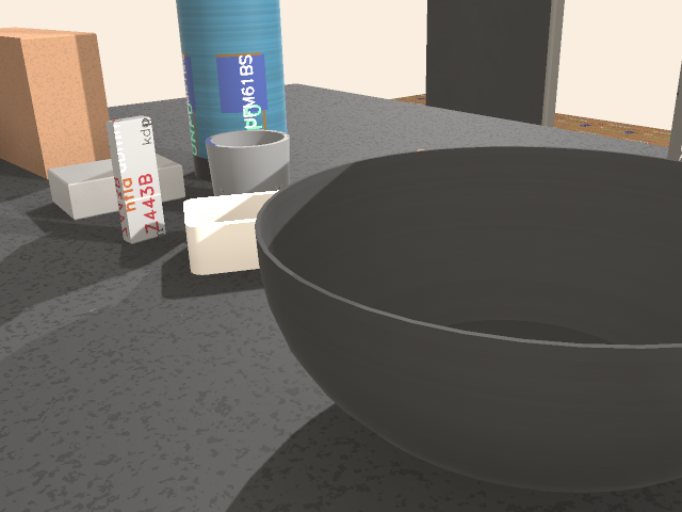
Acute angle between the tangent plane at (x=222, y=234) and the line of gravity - 0 deg
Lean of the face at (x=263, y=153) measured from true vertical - 3 deg
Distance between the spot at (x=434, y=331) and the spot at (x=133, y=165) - 246 millimetres
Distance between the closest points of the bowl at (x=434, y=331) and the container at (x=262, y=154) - 137 millimetres
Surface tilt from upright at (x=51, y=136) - 0 deg
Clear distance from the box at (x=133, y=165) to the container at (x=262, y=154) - 37 millimetres
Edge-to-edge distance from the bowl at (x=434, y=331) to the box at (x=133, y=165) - 142 millimetres
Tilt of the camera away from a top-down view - 68 deg
